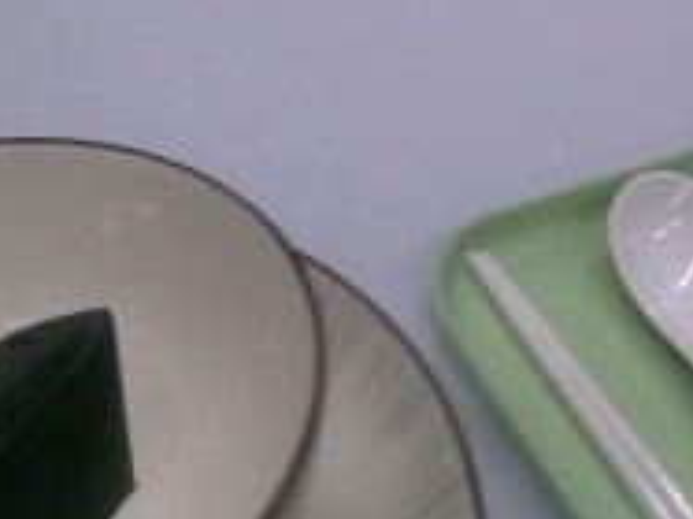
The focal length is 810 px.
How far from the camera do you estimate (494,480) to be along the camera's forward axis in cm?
19.9

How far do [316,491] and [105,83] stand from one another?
0.181 metres

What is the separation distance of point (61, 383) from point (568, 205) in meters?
0.208

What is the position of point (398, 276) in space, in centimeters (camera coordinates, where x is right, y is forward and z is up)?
(1.6, 24.5, -0.5)

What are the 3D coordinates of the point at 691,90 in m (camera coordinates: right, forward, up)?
(0.142, 0.322, 0.070)

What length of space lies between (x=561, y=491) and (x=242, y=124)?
170mm

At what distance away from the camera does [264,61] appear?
1.037 ft

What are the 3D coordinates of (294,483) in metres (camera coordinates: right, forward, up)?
(-0.007, 0.118, -0.033)

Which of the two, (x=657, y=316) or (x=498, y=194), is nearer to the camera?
(x=657, y=316)

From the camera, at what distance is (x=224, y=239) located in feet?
0.534

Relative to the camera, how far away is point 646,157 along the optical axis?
29.1 cm

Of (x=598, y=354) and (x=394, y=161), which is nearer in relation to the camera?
(x=598, y=354)

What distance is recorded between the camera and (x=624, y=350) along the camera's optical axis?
0.739ft

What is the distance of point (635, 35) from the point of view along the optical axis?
34.8 cm

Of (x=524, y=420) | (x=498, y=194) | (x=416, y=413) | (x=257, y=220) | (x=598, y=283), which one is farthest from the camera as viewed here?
(x=498, y=194)

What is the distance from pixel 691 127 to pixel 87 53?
0.762 ft

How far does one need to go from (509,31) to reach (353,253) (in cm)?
15.0

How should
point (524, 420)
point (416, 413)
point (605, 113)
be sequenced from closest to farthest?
1. point (416, 413)
2. point (524, 420)
3. point (605, 113)

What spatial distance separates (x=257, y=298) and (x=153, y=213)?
0.031 metres

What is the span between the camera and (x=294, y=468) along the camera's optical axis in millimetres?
119

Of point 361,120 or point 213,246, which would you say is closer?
point 213,246

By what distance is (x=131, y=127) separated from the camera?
0.934ft

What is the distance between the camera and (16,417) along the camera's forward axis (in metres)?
0.073
